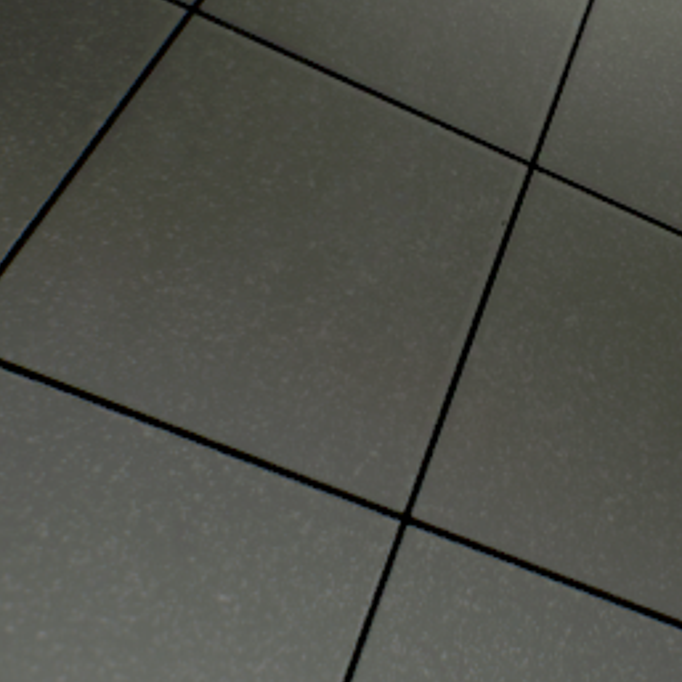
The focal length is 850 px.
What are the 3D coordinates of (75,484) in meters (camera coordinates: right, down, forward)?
(-0.25, 0.13, 0.96)

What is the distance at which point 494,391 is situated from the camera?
104 centimetres

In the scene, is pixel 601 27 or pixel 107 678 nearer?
pixel 107 678

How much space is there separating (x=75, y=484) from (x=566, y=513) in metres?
0.52

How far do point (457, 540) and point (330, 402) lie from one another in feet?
0.68

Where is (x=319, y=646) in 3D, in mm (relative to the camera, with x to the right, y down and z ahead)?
(-8, 295, 937)

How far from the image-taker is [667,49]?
126cm

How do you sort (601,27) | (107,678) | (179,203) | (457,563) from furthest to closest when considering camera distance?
(601,27)
(179,203)
(457,563)
(107,678)

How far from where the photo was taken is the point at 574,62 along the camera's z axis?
3.99ft

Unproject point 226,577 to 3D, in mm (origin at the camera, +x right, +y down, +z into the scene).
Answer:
(-99, 225, 947)

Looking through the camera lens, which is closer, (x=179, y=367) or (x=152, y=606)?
(x=152, y=606)

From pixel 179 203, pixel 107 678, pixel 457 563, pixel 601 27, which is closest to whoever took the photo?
pixel 107 678

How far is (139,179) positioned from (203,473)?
0.35 meters

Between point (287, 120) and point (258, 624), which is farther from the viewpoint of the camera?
point (287, 120)

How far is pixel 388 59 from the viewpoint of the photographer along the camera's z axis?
1169mm

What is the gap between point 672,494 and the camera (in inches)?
40.4

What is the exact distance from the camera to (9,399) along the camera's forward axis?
975 mm

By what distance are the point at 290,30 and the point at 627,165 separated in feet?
1.69

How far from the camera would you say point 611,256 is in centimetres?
112

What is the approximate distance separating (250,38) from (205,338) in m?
0.42

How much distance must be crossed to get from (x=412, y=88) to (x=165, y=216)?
0.37 m

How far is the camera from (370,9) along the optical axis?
119 cm

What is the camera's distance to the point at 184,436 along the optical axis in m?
0.98
